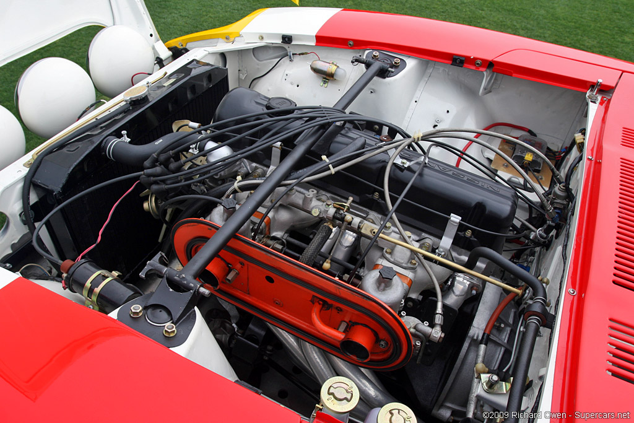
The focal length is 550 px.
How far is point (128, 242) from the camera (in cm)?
124.7
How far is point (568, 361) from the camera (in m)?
0.771
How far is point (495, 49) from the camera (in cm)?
132.8
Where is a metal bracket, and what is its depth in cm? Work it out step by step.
Pixel: (448, 235)
Edges: (440, 256), (456, 215)
Size in the image = √((456 - 440)² + (256 - 215)²) = 44 px
Physical size ≈ 8.2 cm
Depth = focal length · physical size / size in the image = 550 · 8.2 / 44 = 102.5 cm
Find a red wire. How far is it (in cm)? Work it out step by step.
Pixel: (106, 222)
Edges: (76, 261), (137, 181)
Size in the image = √((137 - 76)² + (261 - 181)²) = 101 px
Physical size ≈ 19.4 cm
Depth = focal length · physical size / size in the image = 550 · 19.4 / 101 = 105.6 cm
